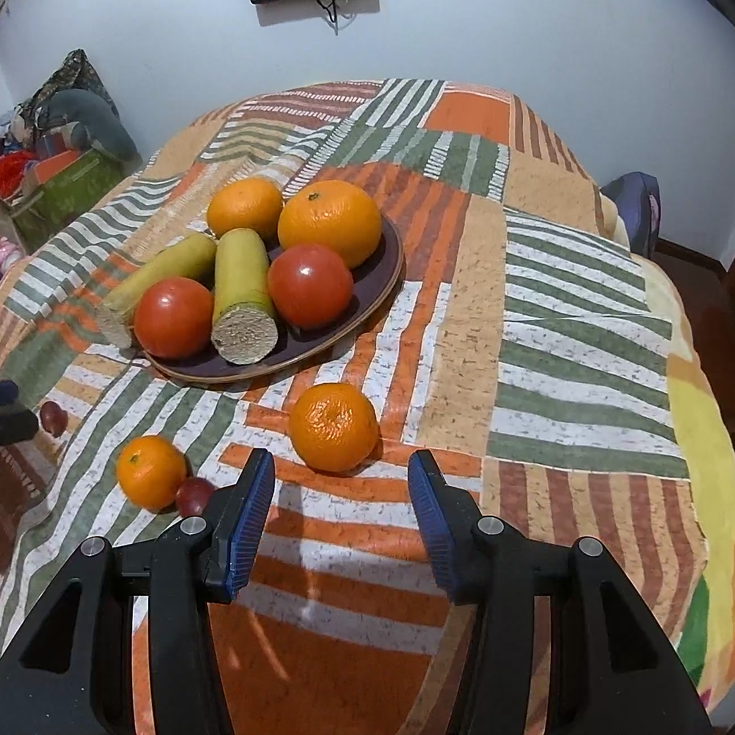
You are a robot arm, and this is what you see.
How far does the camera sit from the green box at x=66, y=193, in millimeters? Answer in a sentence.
The green box at x=66, y=193 is at a depth of 963 millimeters.

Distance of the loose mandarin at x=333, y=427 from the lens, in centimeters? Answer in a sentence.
The loose mandarin at x=333, y=427 is at a depth of 14 centimeters.

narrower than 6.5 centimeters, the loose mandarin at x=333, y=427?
yes

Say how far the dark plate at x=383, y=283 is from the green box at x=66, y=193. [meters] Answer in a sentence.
The dark plate at x=383, y=283 and the green box at x=66, y=193 sit about 1.54 meters from each other.

